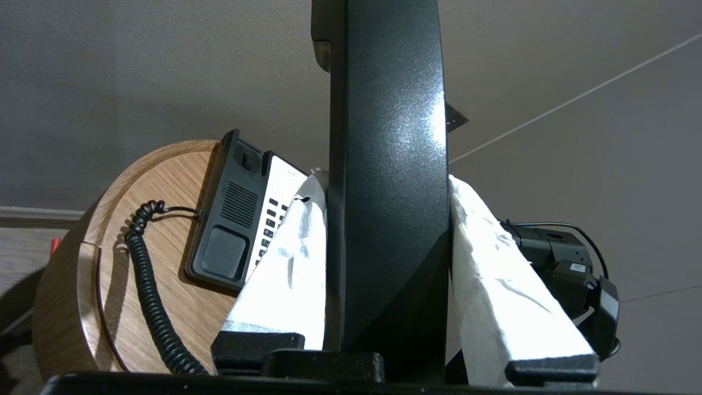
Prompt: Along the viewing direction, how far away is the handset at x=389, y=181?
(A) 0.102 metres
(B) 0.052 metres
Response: A

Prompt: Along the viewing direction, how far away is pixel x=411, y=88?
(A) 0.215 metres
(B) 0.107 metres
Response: B

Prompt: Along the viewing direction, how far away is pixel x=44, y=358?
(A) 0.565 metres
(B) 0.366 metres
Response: B

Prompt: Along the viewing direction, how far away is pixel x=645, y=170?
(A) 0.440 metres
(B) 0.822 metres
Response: B

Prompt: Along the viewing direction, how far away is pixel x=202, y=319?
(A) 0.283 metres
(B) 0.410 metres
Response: B

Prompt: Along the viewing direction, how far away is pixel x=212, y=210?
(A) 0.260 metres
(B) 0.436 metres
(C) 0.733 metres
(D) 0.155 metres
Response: B

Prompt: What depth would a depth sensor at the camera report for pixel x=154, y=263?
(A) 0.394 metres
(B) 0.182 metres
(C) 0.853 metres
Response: A

